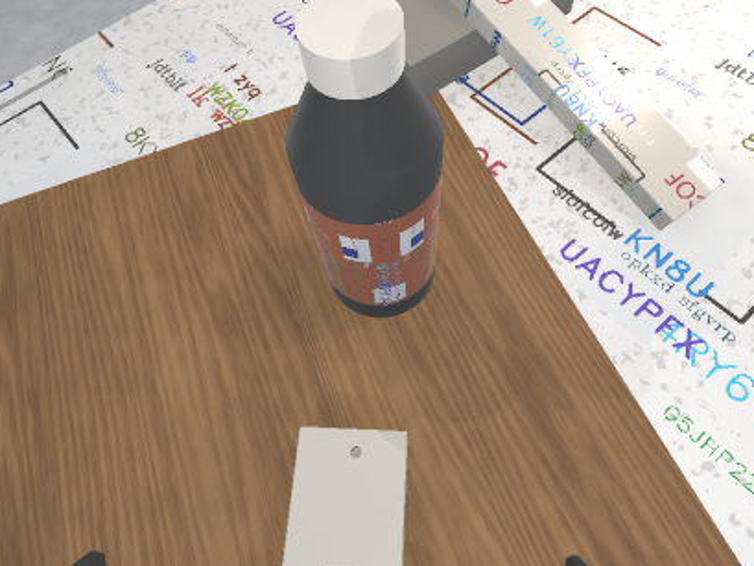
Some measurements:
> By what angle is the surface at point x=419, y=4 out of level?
0 deg.
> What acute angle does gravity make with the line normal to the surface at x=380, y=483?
0 deg.
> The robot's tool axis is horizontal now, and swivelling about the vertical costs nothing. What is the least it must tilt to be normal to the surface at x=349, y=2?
90 deg.
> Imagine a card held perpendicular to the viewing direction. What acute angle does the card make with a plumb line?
62 deg.
